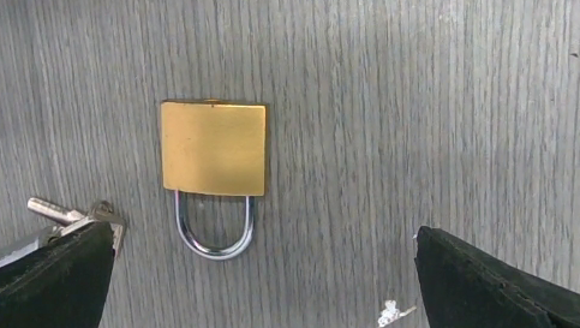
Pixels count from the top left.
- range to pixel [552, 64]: 16.5cm.
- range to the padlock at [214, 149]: 17.4cm.
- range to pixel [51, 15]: 18.5cm.
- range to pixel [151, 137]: 18.9cm.
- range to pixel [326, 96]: 17.7cm.
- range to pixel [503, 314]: 9.5cm.
